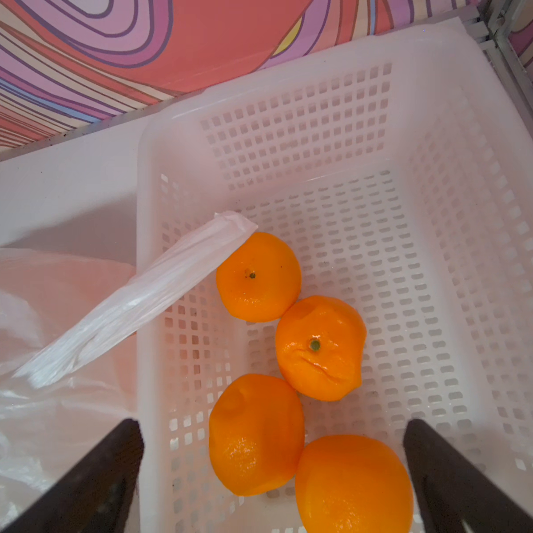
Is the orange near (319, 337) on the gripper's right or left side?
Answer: right
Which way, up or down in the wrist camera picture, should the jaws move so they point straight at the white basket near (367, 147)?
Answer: up
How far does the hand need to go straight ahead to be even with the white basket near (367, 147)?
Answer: 257 mm
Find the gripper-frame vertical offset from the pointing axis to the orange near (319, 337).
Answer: down: 57 mm
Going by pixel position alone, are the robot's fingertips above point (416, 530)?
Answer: yes
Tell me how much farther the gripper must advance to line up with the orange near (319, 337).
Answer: 116 mm
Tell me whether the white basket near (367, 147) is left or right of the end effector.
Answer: right
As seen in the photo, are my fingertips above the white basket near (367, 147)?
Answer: no
